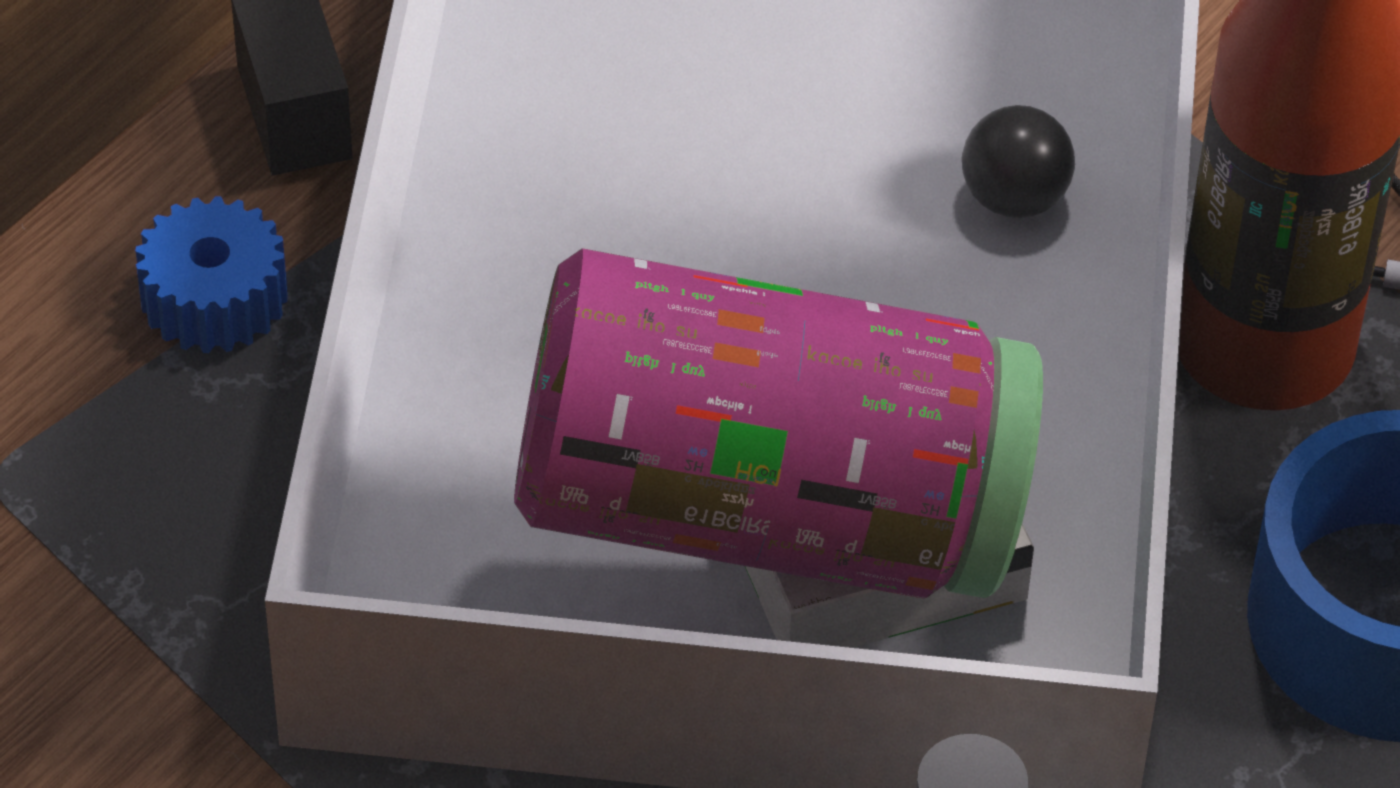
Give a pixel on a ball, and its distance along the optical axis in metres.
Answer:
[1018,161], 1.473 metres

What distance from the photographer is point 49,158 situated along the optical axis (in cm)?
191.6

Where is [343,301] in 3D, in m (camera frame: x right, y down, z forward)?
(-0.109, -0.028, 1.379)

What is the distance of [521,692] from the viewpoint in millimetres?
1330

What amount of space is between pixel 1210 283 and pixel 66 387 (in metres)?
0.369

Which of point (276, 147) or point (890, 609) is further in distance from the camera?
point (276, 147)

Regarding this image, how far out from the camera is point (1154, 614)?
131.0cm

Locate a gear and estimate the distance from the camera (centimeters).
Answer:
(211, 274), 145.3 centimeters

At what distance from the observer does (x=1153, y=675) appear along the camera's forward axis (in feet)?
4.255

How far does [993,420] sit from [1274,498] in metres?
0.110

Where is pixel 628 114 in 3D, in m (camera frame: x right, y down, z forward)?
(-0.024, -0.095, 1.526)

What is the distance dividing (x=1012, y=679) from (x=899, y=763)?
0.057 meters

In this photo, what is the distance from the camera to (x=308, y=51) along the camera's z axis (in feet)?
4.917

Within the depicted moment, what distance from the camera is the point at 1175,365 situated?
1.369 meters

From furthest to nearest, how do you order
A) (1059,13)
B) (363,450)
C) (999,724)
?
(1059,13), (363,450), (999,724)

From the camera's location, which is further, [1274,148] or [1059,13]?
[1059,13]

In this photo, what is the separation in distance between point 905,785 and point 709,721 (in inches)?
2.51

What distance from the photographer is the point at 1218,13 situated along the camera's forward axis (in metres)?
1.566

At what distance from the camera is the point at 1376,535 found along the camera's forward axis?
4.672ft
